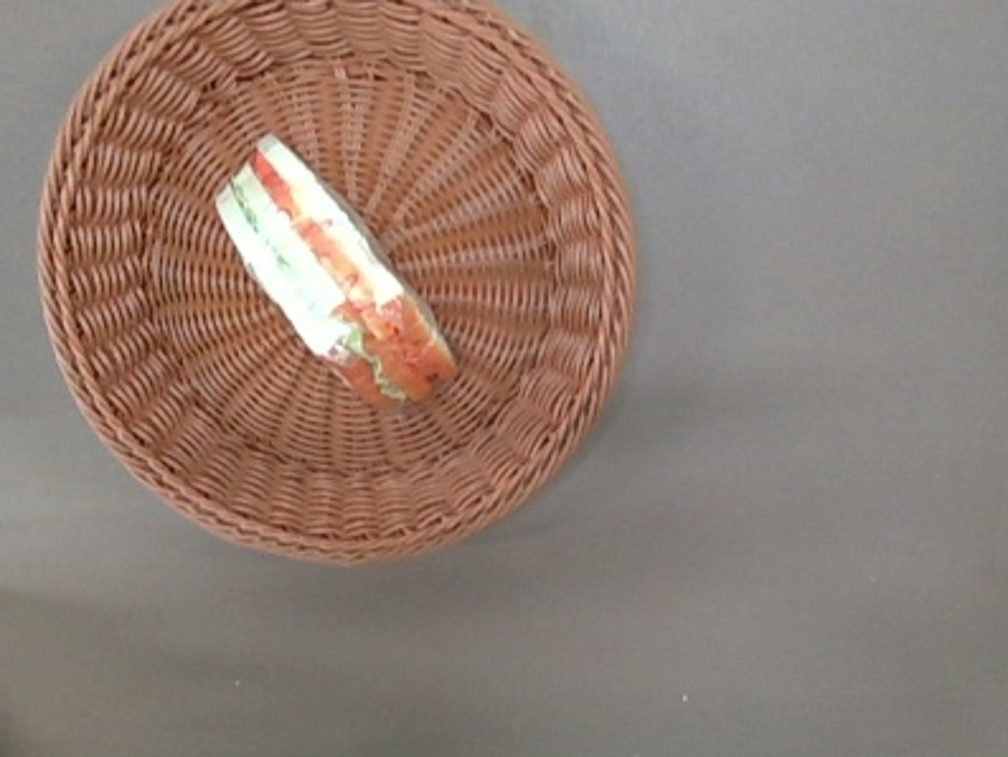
If claim one is that the basket @ (118, 382) is narrower than the sandwich and claim two is that the basket @ (118, 382) is wider than the sandwich, which is mistaken, claim two or claim one?
Answer: claim one
Moving the basket @ (118, 382) away from the photo's centre by pulling: which side is the puller on, left or right?
Answer: left
Sweeping sideways from the photo's centre, which direction gets you to the edge without ever passing the sandwich, left or right?
Answer: right
In a smallest-to-largest lineup, would putting the basket @ (118, 382) before the sandwich be a mistake?
Answer: yes
